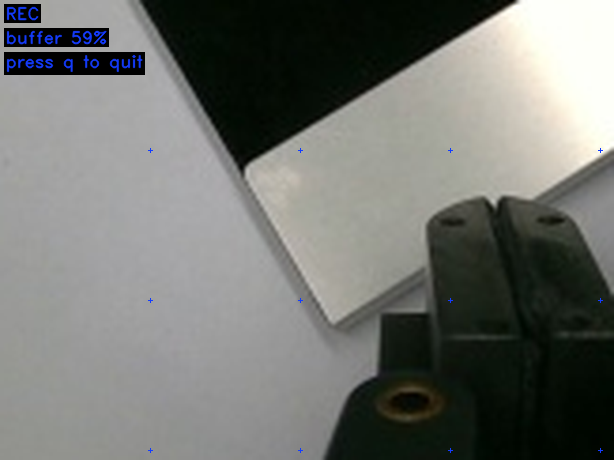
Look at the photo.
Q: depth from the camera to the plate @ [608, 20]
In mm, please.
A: 125
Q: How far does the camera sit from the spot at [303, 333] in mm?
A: 127
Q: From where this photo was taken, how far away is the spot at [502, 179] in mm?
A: 124
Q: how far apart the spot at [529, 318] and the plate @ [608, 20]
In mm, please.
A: 70
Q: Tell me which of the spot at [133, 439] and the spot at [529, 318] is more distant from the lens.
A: spot at [133, 439]
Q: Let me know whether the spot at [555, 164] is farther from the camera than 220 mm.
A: no
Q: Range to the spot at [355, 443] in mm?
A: 65
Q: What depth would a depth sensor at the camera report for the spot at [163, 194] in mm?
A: 136
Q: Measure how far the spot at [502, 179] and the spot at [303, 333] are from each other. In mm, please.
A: 39
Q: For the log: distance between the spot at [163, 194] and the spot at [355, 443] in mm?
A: 79
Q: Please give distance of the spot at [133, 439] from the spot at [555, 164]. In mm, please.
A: 76
